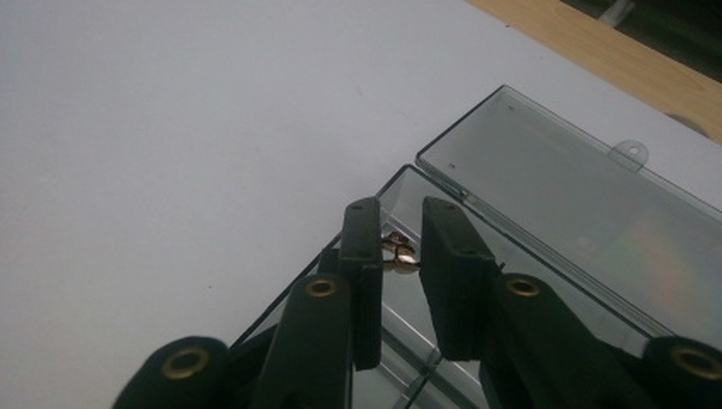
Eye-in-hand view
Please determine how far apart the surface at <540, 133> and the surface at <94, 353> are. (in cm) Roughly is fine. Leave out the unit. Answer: 27
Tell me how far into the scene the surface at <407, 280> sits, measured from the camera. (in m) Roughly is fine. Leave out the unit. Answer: 0.19
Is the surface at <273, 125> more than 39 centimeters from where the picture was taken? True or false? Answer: false
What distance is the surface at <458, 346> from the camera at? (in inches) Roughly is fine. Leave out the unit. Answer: 3
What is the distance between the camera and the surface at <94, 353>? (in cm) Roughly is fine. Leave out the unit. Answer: 17
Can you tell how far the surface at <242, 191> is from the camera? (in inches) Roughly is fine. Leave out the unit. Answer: 8
